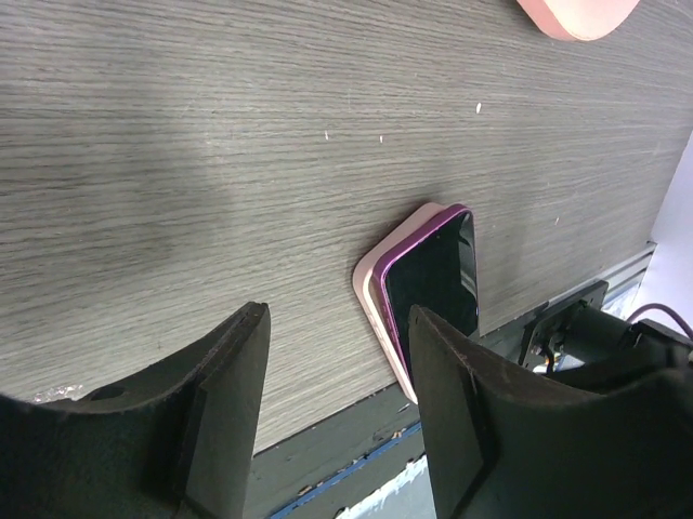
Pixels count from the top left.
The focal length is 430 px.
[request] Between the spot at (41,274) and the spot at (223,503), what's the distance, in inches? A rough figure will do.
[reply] Roughly 4 inches.
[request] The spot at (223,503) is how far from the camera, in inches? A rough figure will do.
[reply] I'd estimate 4 inches.
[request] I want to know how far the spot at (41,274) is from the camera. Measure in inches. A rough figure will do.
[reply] Maybe 5 inches.
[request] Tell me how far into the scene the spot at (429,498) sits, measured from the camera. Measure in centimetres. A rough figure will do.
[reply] Maybe 43 centimetres.
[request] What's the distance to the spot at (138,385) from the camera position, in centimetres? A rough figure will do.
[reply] 8 centimetres.
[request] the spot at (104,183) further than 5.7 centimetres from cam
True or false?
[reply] true
